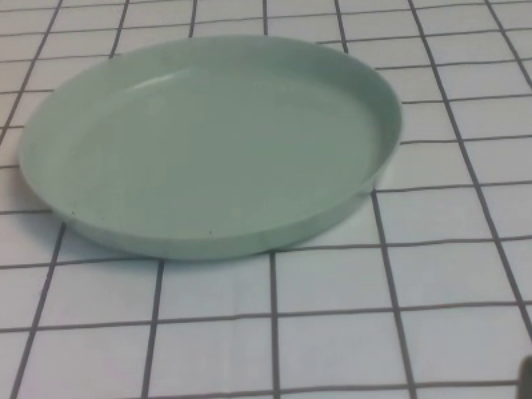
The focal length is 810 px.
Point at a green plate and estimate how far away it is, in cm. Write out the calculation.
Pixel: (200, 147)
Endpoints: (20, 147), (395, 147)
Size in the image = 395 - 20 = 375 px
Physical size ≈ 18.2 cm
Distance from the camera = focal length · physical size / size in the image = 810 · 18.2 / 375 = 39.3 cm
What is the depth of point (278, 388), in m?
0.292
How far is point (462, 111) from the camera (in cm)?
43.6
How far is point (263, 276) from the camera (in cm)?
33.9
